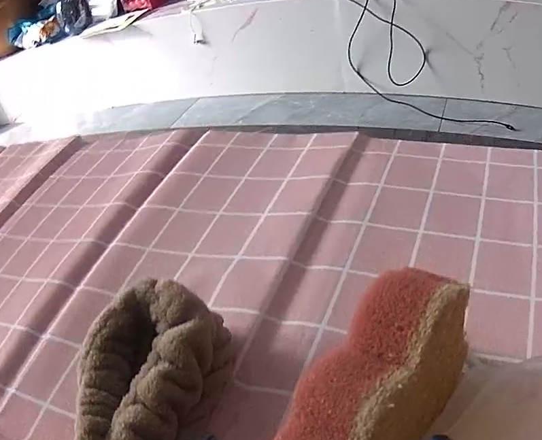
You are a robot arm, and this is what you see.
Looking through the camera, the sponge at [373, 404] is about 159 millimetres away.
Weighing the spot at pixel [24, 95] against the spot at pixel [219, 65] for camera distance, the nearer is the spot at pixel [219, 65].
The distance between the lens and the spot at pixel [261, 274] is 321 millimetres.
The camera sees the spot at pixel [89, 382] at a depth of 230 millimetres.
